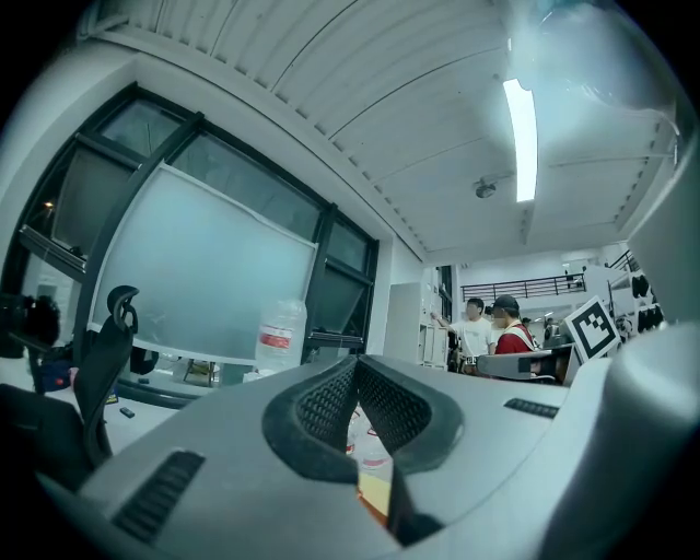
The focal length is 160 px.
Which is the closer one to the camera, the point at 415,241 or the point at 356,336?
the point at 356,336

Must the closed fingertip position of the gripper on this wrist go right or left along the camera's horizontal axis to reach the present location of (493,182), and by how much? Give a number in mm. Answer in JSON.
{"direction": "right", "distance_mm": 1249}

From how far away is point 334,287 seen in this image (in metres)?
1.88

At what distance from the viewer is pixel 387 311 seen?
1984 millimetres

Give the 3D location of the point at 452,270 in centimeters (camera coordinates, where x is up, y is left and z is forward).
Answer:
(33.8, -496.6, 745.4)

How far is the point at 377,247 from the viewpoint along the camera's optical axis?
2.46 m

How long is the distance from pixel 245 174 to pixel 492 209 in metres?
2.88

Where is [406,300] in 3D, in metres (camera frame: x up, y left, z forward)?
(-0.268, -0.639, 1.877)

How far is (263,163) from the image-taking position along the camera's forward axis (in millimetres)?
1281

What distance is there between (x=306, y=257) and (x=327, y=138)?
1230 mm

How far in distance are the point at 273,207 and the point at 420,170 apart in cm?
156.6

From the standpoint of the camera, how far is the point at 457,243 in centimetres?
263.4

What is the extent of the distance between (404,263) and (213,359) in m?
2.55

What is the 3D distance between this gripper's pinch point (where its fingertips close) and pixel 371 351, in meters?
2.00

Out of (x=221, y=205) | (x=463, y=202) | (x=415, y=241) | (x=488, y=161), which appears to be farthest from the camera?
(x=415, y=241)

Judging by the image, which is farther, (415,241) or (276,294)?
(415,241)

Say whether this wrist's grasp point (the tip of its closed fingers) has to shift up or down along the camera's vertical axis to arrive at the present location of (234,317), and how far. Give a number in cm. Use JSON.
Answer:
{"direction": "down", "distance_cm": 25.2}

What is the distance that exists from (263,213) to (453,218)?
7.885 ft

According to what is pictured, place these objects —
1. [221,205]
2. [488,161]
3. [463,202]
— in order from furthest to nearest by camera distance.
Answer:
[463,202]
[488,161]
[221,205]

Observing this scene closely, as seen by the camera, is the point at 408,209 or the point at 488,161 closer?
the point at 488,161

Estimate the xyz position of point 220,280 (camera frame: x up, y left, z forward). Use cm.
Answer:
(-2.2, 96.3, 102.4)

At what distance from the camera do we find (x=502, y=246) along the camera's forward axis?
221.3 centimetres

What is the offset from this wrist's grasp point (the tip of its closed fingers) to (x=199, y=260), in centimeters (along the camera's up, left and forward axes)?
(17.1, 107.8, 80.6)

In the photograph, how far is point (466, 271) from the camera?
304.02 inches

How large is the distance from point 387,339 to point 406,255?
1.41 metres

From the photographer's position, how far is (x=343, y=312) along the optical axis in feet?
6.63

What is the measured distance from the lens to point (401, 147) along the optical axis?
1320 mm
